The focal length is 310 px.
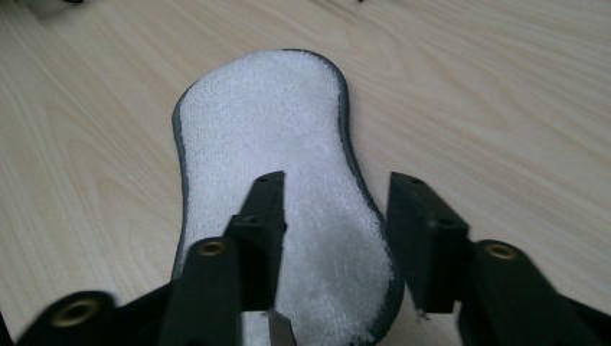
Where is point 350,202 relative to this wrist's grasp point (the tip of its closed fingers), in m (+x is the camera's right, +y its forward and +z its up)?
(0.012, 0.027, -0.007)

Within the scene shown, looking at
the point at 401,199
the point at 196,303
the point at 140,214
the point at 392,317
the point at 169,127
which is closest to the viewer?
the point at 196,303

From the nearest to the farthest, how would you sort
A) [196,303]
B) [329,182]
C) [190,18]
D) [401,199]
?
[196,303] < [401,199] < [329,182] < [190,18]

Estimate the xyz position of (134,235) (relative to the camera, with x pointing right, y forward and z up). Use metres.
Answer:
(-0.087, 0.160, -0.032)

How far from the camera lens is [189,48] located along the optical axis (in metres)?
0.22

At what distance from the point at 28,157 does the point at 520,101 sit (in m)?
0.29

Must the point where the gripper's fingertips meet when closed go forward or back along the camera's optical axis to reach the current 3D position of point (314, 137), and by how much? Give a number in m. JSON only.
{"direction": "forward", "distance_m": 0.043}

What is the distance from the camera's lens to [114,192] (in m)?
0.17

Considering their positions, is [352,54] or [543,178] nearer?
[543,178]

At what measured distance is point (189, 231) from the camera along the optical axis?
14.4 centimetres

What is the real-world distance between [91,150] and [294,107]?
13.0cm

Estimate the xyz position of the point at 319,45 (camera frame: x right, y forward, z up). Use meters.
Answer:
(0.009, 0.204, 0.083)

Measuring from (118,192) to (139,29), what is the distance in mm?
138

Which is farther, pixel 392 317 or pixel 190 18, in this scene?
pixel 190 18

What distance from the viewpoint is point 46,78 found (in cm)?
22.6

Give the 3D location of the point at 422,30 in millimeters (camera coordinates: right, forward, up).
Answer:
(74, 197, 89)

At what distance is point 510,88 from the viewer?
16.9 cm

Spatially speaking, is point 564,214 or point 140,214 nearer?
point 564,214

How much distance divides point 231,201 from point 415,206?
0.301 feet

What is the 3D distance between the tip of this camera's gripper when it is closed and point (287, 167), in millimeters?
42

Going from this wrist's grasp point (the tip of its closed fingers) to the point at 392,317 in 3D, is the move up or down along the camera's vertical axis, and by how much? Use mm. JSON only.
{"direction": "down", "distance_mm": 50}

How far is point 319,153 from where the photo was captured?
152mm

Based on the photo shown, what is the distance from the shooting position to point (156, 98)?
0.20 metres

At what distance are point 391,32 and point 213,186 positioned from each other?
14.7 centimetres

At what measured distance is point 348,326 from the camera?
0.12 metres

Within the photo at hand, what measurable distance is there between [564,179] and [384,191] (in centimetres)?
8.2

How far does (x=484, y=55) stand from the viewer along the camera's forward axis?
18.2 cm
